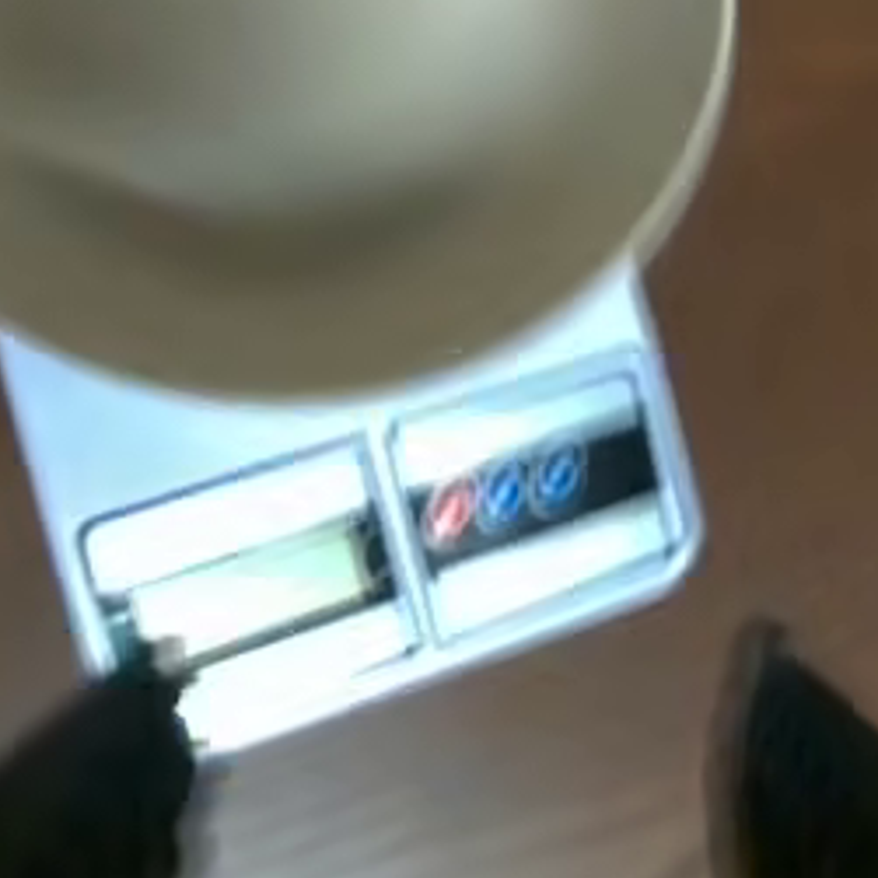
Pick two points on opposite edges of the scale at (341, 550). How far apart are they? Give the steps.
Real size: about 15.3 cm
Edges: (54, 558), (670, 396)
Size in the image = sqrt((670 - 54)^2 + (558 - 396)^2) = 637 px
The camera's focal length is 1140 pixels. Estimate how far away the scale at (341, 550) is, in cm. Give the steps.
Distance from the camera = focal length * real size / size in the image = 1140 * 15.3 / 637 = 27.4 cm
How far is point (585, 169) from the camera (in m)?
0.23
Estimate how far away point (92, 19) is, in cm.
24.6
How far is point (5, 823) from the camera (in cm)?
6.3
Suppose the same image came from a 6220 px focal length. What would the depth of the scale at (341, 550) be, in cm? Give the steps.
Distance from the camera = focal length * real size / size in the image = 6220 * 15.3 / 637 = 149.4 cm
